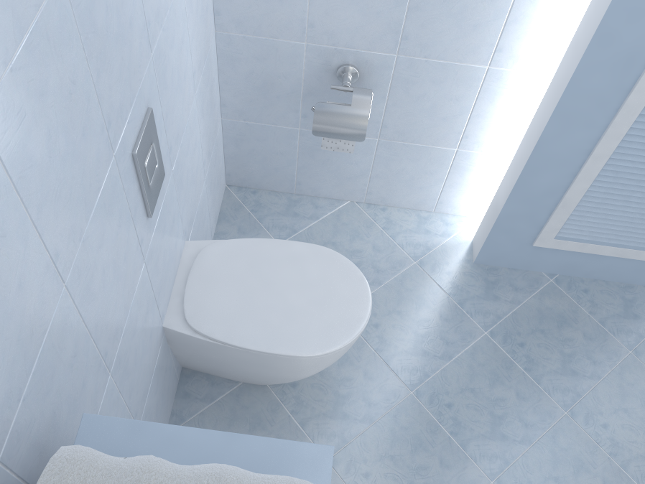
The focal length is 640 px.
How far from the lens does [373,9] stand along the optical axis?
165cm

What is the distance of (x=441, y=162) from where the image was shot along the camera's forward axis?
210 centimetres

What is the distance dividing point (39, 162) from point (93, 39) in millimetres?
228

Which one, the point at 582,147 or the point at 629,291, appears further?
the point at 629,291

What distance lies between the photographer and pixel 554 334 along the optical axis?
81.7 inches

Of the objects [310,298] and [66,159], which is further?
[310,298]

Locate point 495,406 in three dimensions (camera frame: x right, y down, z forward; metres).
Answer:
(0.52, 0.50, 1.92)

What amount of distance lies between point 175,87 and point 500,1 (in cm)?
83

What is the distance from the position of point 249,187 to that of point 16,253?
1574 millimetres

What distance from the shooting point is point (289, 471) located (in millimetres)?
870

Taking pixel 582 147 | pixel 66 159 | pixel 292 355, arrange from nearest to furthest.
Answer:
pixel 66 159 → pixel 292 355 → pixel 582 147

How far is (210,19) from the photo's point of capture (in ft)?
5.49

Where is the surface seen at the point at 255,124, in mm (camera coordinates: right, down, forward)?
(-215, -375, 2041)

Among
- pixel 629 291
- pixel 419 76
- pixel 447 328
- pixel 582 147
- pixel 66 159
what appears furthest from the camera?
pixel 629 291

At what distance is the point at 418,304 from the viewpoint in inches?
82.6

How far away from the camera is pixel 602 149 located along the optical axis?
1.69 meters

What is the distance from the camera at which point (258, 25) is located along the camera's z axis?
5.67ft

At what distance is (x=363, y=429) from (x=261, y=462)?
1.02m

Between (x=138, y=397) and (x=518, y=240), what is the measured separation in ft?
4.22

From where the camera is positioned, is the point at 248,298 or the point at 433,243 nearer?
the point at 248,298

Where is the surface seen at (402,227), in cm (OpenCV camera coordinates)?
(28, -5, 227)

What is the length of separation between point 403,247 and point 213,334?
2.89ft

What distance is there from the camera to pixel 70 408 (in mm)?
999
